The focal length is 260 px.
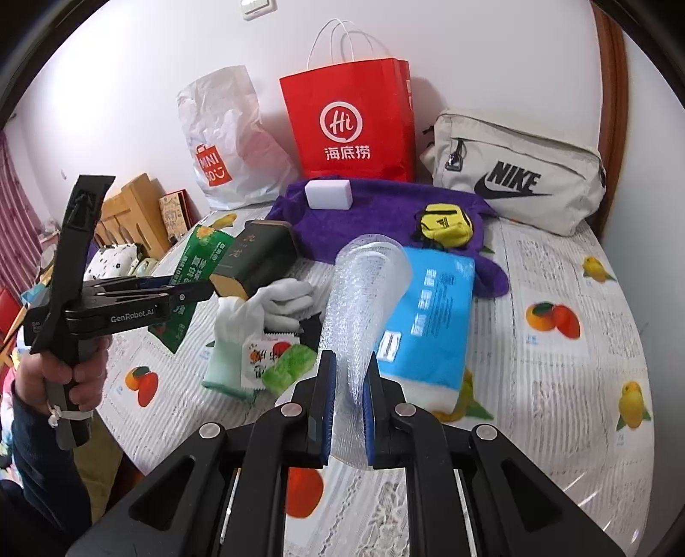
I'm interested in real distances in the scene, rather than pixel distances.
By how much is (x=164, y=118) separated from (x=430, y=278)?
961mm

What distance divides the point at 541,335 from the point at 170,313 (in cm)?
35.8

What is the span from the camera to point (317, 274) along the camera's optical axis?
0.36m

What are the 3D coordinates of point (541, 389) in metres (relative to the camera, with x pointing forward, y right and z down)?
(0.198, 0.194, 0.098)

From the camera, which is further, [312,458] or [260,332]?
[260,332]

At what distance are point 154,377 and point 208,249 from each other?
209 millimetres

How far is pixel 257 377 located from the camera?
24.9cm

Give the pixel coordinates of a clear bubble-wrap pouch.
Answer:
[364, 300]

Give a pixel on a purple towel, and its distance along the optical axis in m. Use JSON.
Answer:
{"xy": [385, 214], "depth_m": 0.440}

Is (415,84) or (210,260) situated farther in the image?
(415,84)

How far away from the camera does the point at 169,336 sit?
203 mm

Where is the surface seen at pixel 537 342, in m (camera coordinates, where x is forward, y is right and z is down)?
(0.235, 0.211, 0.056)

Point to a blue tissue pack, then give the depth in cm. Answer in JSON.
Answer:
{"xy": [433, 326], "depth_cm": 20.9}

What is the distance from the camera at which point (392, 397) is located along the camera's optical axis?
0.280ft

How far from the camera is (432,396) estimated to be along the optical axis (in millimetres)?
191

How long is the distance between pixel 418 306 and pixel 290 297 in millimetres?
164

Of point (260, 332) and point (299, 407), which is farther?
point (260, 332)

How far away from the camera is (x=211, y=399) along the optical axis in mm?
247

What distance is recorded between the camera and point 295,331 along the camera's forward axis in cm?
29.6

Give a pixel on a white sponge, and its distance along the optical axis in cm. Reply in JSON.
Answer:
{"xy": [329, 193], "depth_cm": 45.3}

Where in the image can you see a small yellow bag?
(445, 225)

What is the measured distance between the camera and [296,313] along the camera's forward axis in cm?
31.9
